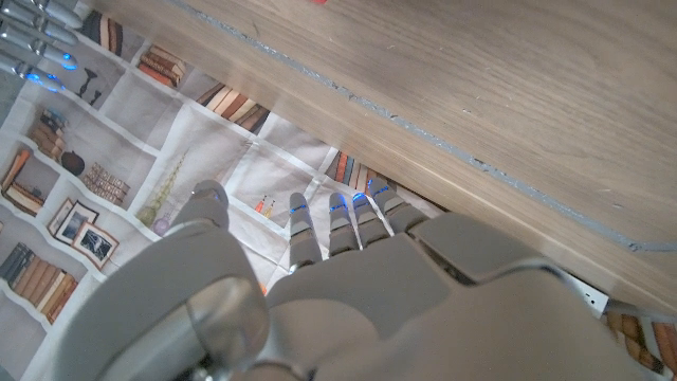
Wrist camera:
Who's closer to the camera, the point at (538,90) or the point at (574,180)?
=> The point at (538,90)
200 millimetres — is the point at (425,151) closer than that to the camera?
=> No
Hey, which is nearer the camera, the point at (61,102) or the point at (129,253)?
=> The point at (129,253)
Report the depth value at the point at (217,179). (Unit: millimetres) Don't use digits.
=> Five hundred seventy-three millimetres
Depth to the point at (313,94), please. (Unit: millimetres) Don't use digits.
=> Three hundred sixty millimetres
